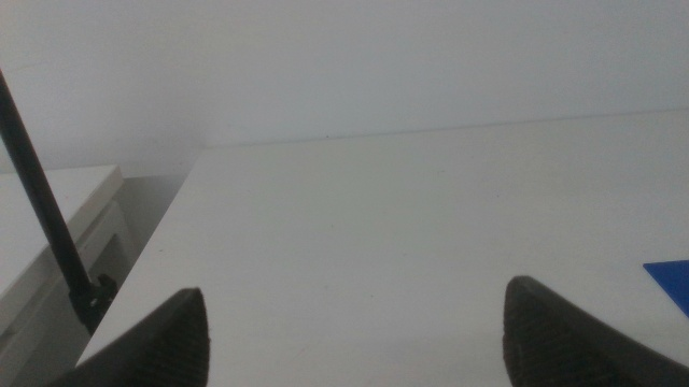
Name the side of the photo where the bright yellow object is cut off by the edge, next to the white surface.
The object cut off at the right edge is blue, not yellow.
Which is closer to the camera if you compare the thin black rod at pixel (43, 204) and the point at pixel (24, 234)?
The thin black rod.
Tell me the distance from the viewpoint to the point at (668, 71).
59.8 cm.
For this image, determine the depth of the point at (322, 352).
32.4 cm.
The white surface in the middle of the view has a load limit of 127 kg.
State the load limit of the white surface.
127 kg
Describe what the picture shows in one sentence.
A mostly bare white surface stands against a pale wall, with a slanted black rod at the left, part of a blue object at the right edge, and two dark gripper fingers at the bottom.
Does the point at (173, 49) sit beyond the 100 cm mark from the camera? True or false?
False.
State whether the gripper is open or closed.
It is open.
